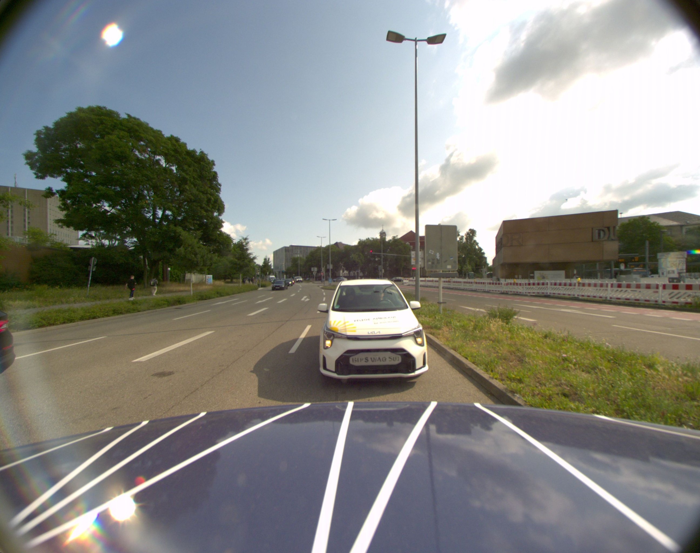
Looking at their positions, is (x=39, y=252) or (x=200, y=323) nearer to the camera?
(x=200, y=323)

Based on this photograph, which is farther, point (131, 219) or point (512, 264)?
point (512, 264)

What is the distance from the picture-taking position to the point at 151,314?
43.1ft

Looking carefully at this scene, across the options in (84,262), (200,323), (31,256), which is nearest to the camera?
(200,323)

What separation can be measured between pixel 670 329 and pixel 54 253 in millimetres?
45218

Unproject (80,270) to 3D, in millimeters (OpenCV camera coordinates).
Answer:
(-30051, -907, 27250)

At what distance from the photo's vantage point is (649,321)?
28.2ft

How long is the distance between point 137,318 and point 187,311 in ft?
8.21

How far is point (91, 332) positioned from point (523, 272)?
1424 inches

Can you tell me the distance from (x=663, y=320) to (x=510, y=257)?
19572 mm

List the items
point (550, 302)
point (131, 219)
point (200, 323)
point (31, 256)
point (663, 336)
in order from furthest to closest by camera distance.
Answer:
point (31, 256) → point (131, 219) → point (550, 302) → point (200, 323) → point (663, 336)

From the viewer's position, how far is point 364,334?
3463 mm

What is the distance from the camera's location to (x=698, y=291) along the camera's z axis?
1000cm

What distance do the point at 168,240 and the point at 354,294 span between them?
26502mm

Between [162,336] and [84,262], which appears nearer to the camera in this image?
[162,336]

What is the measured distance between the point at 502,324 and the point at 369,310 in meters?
4.69

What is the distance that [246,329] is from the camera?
27.9 ft

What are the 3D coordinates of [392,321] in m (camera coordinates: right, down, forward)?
(0.65, 0.67, 3.91)

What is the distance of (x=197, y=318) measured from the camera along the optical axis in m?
11.4

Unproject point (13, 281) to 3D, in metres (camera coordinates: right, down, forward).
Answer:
(-29.21, 0.17, 21.26)

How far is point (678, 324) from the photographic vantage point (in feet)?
25.9

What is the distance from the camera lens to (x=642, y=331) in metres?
7.19

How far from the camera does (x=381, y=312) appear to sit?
4.99m
